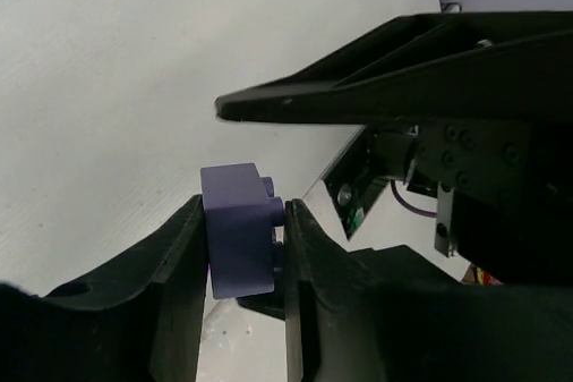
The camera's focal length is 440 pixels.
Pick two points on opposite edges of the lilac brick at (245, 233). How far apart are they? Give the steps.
Actual span ≈ 4.1 cm
Opposite edges: (238, 165), (252, 293)
Apparent span = sqrt((252 - 238)^2 + (293 - 165)^2) = 129 px
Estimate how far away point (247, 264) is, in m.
0.132
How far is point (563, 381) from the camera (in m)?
0.029
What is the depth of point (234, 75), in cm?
39.7
